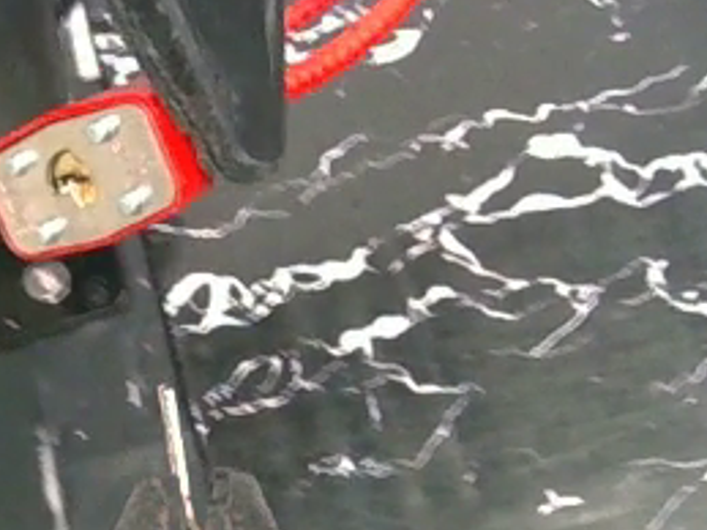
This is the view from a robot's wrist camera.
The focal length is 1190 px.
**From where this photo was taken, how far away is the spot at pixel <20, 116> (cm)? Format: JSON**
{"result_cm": 17.6}

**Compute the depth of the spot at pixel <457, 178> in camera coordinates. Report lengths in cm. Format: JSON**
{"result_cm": 53.9}

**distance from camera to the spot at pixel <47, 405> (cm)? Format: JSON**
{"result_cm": 50.7}

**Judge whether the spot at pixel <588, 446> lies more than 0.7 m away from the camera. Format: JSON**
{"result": false}

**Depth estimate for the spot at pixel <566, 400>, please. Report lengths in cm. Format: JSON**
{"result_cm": 49.5}

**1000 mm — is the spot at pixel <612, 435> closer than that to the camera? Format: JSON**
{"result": true}

